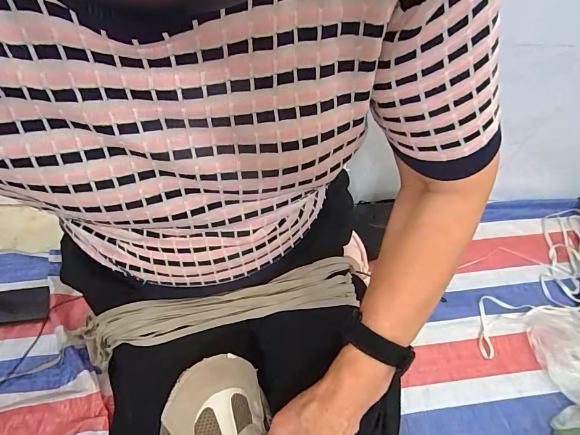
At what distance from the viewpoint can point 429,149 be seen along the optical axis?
287 mm

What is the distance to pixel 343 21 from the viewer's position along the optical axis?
0.654 ft

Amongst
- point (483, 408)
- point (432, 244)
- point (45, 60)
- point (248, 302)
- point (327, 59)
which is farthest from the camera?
point (483, 408)

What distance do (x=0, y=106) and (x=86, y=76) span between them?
0.050 meters

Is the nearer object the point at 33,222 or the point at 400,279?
the point at 400,279

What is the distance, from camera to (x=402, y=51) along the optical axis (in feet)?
0.731

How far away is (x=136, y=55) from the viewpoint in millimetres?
178

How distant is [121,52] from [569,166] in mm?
1586

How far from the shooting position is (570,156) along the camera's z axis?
136.9 centimetres

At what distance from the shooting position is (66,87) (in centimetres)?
18.0

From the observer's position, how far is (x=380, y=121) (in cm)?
28.5

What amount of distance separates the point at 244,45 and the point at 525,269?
0.963 metres

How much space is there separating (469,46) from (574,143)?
1.457 meters

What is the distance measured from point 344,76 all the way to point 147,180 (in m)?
0.143

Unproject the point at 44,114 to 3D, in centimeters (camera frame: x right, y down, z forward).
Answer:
(-13.7, -5.7, 18.9)

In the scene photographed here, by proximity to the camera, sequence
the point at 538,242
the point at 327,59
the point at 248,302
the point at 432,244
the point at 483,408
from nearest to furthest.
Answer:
the point at 327,59 → the point at 432,244 → the point at 248,302 → the point at 483,408 → the point at 538,242

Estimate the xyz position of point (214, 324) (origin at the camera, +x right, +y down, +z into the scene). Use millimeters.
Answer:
(-89, 125, 416)

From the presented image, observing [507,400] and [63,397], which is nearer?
[63,397]

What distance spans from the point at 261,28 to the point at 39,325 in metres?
0.770

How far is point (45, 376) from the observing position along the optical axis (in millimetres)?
649

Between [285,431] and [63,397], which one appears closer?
[285,431]

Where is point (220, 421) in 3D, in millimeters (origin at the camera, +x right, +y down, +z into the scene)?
(-69, 201, 351)

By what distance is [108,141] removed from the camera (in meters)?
0.211
